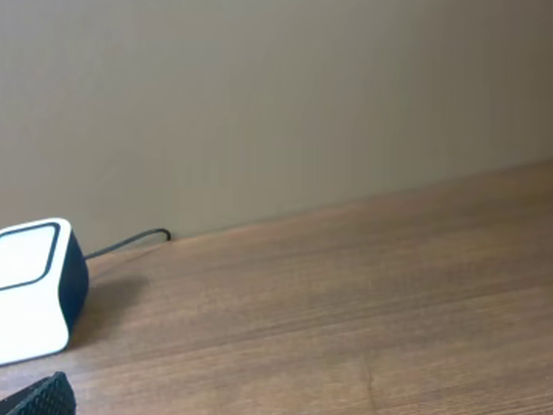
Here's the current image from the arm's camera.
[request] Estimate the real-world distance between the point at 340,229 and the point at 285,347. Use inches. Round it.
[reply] 8 inches
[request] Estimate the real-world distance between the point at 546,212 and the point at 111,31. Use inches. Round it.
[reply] 19 inches
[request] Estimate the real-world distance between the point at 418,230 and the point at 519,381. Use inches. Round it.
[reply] 9 inches
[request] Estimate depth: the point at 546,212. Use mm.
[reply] 502 millimetres
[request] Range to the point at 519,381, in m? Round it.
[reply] 0.31 metres
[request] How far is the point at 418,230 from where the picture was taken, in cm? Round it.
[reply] 53 centimetres
